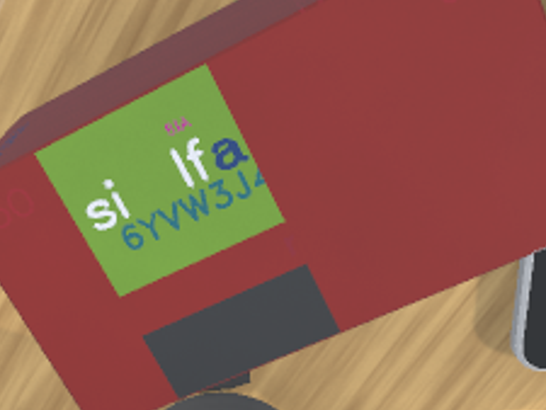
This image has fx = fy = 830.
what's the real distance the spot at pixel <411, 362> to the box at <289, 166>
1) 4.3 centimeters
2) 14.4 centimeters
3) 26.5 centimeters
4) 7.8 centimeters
2) 14.4 centimeters
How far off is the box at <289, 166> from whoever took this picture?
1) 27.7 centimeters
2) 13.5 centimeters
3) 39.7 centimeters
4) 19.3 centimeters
4) 19.3 centimeters
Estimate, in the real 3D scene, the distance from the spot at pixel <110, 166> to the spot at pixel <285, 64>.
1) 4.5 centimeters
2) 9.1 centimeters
1) 4.5 centimeters
